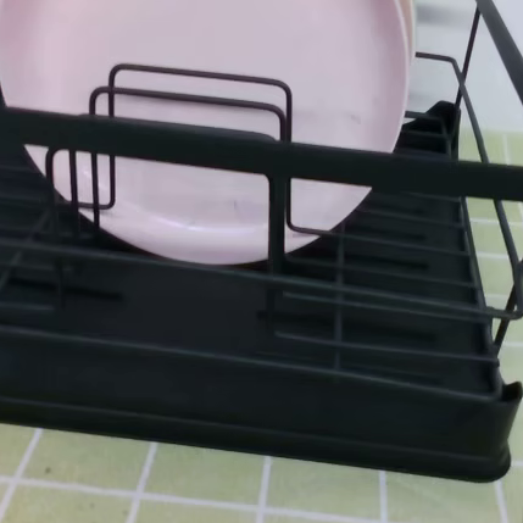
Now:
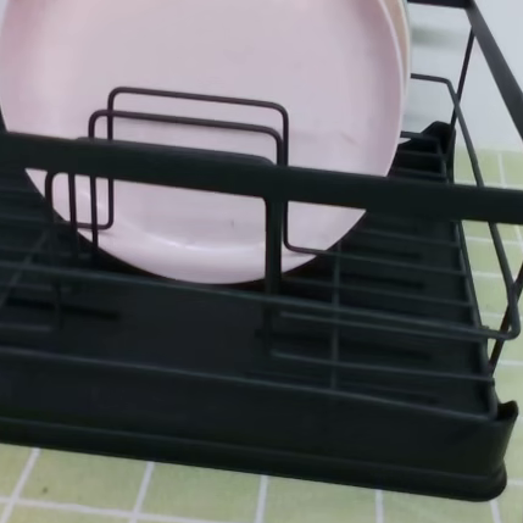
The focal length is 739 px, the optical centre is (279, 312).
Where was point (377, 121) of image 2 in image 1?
[382, 99]
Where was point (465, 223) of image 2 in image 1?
[469, 203]
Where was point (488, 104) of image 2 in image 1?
[495, 84]
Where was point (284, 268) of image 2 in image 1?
[288, 249]
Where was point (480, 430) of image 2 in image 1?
[485, 411]
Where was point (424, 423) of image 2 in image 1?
[428, 404]
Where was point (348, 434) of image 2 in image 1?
[351, 415]
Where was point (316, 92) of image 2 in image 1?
[320, 69]
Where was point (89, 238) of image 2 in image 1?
[90, 218]
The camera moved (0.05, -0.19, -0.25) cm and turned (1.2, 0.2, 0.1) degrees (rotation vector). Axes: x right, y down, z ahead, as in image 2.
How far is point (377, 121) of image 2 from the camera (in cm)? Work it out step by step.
Same point in image 1: (382, 99)
Lens distortion: small
With the camera's turn undone = (382, 99) rotated by (-1.2, -0.2, -0.1) degrees = (378, 116)
Parallax in y = 116 - 121 = -5 px, too small to triangulate
Estimated depth ≈ 36.1 cm
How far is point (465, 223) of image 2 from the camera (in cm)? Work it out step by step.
Same point in image 1: (469, 203)
Lens distortion: small
With the camera's turn undone = (469, 203) rotated by (-1.2, -0.2, -0.1) degrees = (466, 219)
Parallax in y = 219 - 223 = -4 px, too small to triangulate
Estimated depth ≈ 49.3 cm
